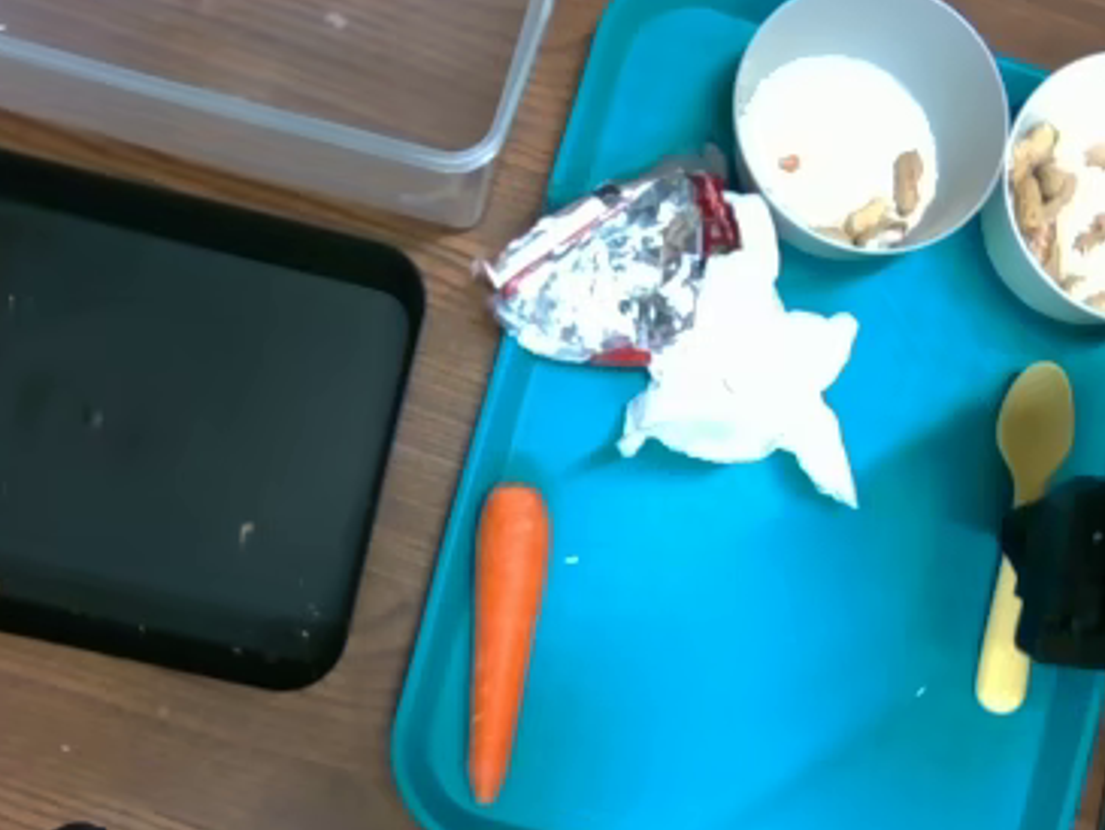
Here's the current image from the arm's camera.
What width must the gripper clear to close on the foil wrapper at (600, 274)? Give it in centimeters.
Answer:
approximately 6.8 centimeters
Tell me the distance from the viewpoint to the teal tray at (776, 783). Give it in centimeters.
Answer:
approximately 44.0 centimeters
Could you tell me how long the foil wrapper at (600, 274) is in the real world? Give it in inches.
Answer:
approximately 4.0 inches
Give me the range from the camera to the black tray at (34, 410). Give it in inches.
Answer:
approximately 16.5 inches
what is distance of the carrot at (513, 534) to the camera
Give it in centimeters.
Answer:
approximately 40.8 centimeters
